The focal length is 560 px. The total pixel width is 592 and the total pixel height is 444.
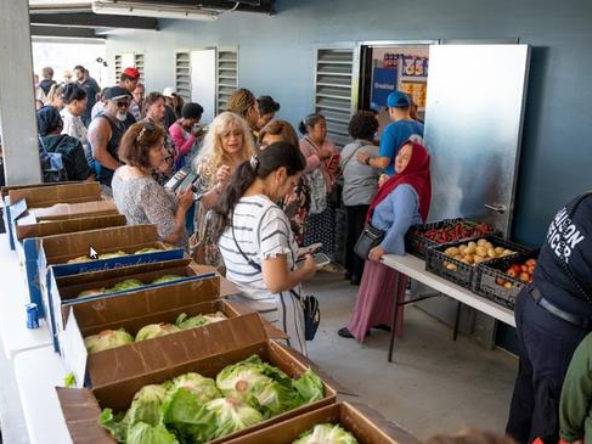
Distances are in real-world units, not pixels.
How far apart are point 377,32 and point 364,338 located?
290 centimetres

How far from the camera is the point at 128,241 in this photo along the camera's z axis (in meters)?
2.69

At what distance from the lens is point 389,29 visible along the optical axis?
5.14 m

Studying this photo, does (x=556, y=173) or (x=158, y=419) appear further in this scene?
(x=556, y=173)

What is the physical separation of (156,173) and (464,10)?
272 cm

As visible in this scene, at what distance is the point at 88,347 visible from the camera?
1800 mm

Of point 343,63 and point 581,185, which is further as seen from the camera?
point 343,63

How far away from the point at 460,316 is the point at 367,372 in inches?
41.5

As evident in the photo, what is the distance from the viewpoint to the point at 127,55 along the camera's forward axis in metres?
13.1

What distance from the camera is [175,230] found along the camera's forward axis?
10.5 feet

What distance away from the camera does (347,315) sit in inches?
192

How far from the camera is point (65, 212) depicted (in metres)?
3.00

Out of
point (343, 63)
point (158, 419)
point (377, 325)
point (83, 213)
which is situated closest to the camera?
point (158, 419)

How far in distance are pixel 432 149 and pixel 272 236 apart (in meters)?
2.72

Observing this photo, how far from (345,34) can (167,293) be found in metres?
4.47

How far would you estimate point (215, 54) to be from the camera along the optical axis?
344 inches

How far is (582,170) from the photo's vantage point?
137 inches

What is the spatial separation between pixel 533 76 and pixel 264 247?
2478 millimetres

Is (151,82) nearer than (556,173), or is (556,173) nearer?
(556,173)

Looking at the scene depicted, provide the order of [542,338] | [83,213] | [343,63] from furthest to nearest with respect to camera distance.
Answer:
[343,63], [83,213], [542,338]

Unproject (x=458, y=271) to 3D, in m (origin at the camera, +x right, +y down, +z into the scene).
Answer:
(1.02, 0.31, 3.45)

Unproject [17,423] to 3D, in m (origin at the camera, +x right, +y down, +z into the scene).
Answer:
(-1.58, 1.15, 3.26)

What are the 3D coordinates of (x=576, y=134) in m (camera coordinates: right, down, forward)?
(1.81, -0.56, 3.49)
